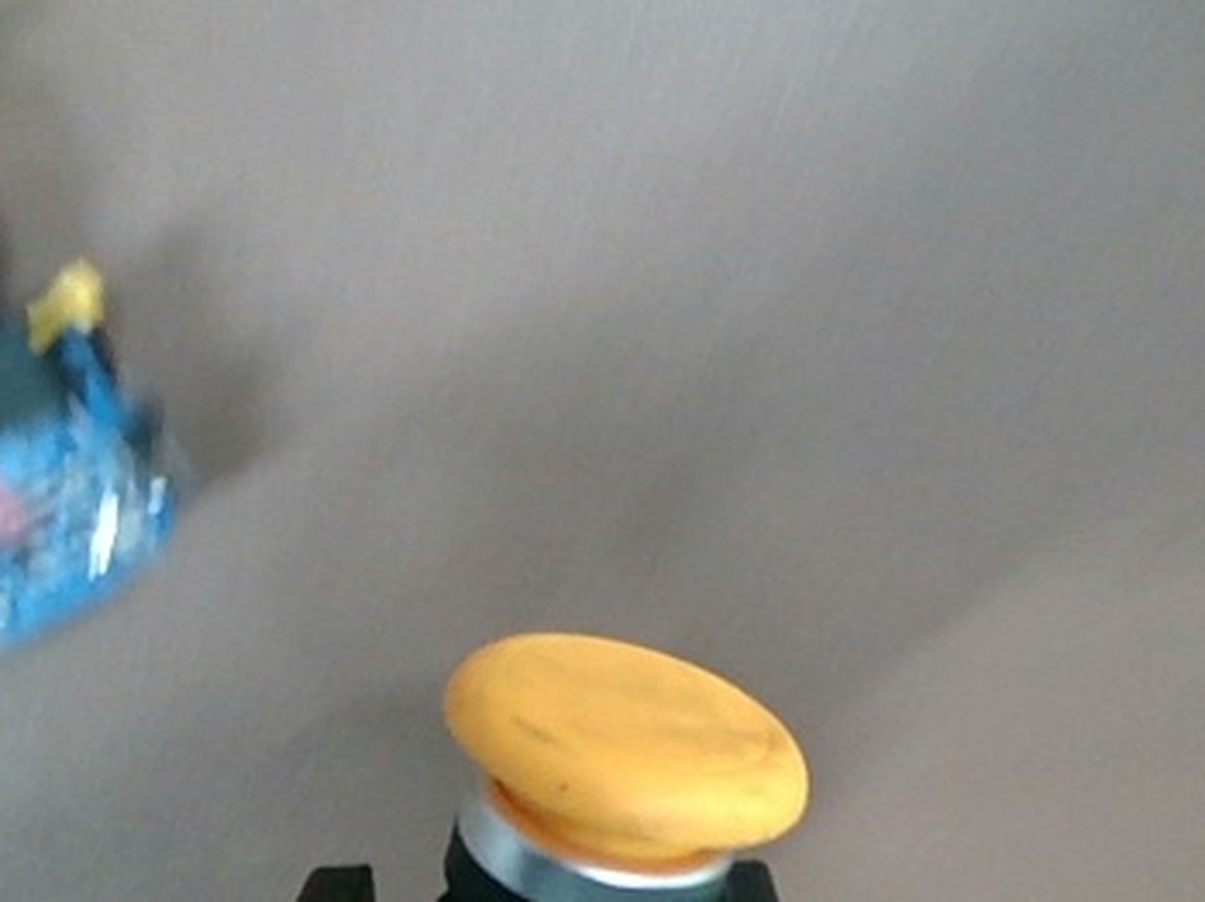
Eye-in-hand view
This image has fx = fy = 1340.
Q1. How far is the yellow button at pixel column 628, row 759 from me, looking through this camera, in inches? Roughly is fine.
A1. 5in.

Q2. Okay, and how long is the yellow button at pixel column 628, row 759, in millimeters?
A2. 36mm.

